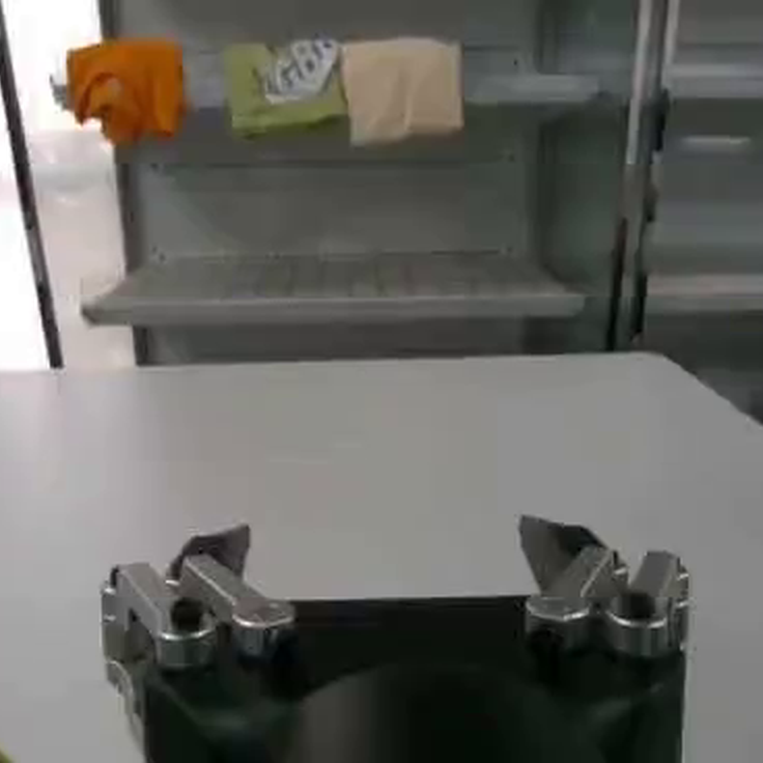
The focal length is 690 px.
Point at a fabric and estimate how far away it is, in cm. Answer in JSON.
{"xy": [399, 73], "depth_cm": 110.7}
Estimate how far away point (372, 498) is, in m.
0.45
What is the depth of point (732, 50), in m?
1.46
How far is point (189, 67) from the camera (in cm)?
112.9
